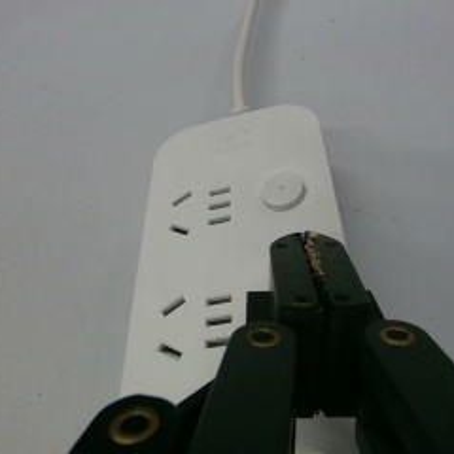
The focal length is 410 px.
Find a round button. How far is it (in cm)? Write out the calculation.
Pixel: (284, 192)
Opposite edges: (261, 192), (303, 192)
Span in pixels = 303 − 261 = 42 px
Real span ≈ 1.4 cm
Distance = focal length × real span / span in pixels = 410 × 1.4 / 42 = 13.7 cm
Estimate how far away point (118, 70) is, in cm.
27.1
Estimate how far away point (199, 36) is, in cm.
27.0
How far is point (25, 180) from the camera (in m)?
0.227
